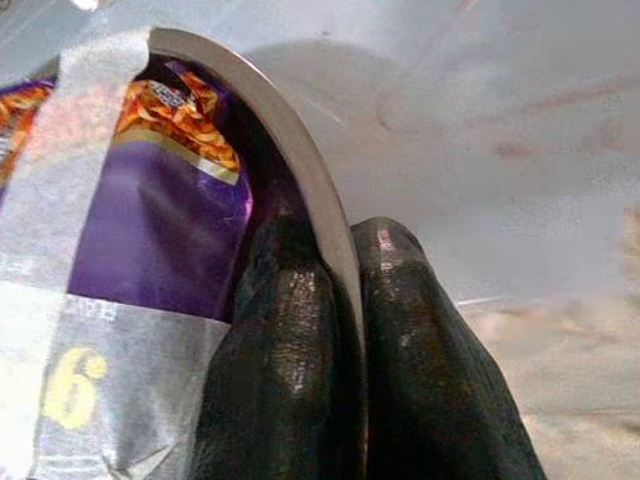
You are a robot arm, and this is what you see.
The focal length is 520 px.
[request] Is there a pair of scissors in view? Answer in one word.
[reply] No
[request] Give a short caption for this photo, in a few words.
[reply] Black gripper grasping a metal bowl's rim, purple packet inside
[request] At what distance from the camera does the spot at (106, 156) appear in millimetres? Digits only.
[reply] 109
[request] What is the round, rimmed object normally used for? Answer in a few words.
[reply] holding food or other items
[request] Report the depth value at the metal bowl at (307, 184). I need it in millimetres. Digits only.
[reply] 91
